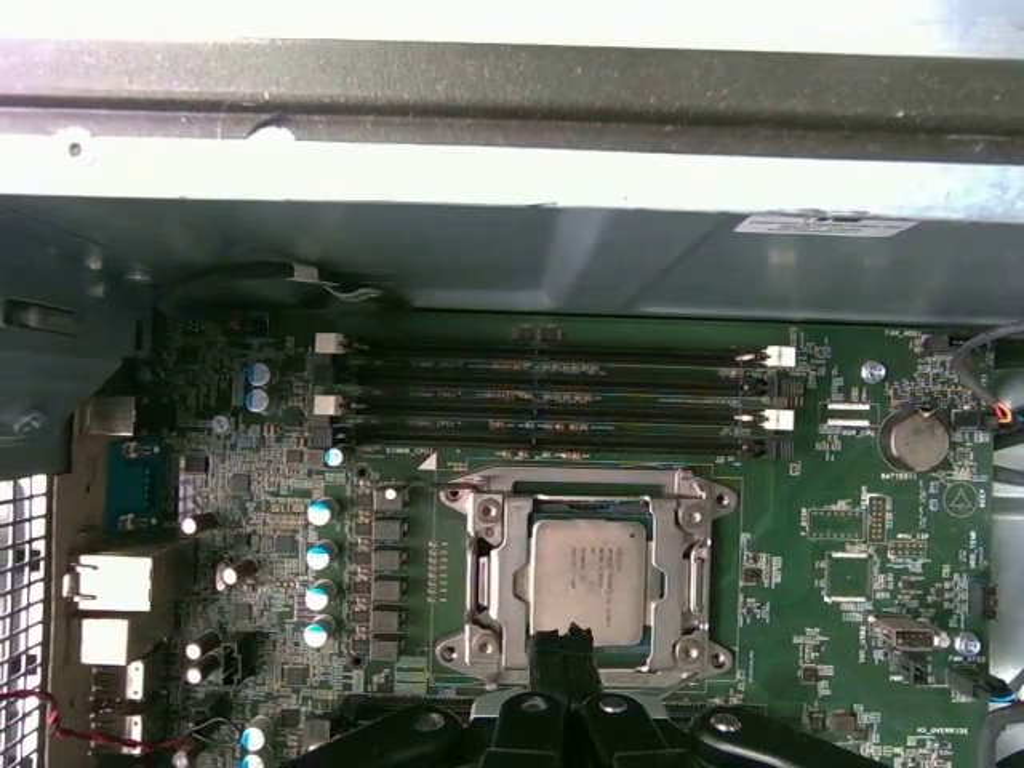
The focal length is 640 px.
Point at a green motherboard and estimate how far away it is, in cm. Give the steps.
Position in the image: (503, 476)
Endpoints: (196, 535), (990, 541)
Size in the image = √((990 - 196)² + (541 - 535)²) = 794 px
True size ≈ 28.0 cm
Distance from the camera = focal length × true size / size in the image = 640 × 28.0 / 794 = 22.6 cm
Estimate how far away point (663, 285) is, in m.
0.169
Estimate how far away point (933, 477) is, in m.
0.221
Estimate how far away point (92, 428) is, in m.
0.196
